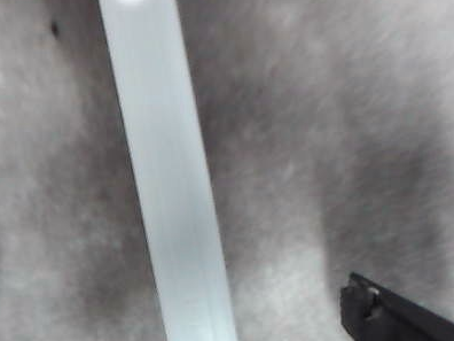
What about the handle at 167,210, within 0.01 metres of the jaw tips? no
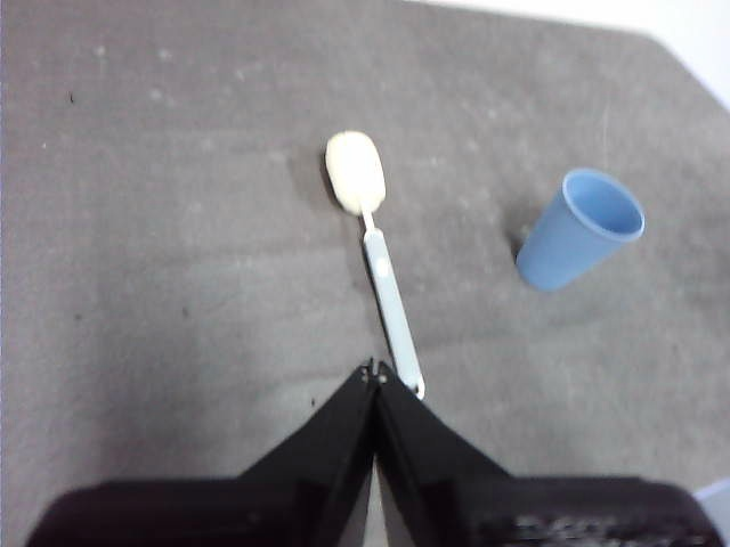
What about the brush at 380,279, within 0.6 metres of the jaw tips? yes
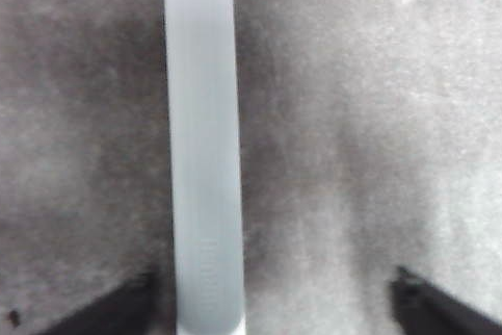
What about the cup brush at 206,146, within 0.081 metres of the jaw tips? yes
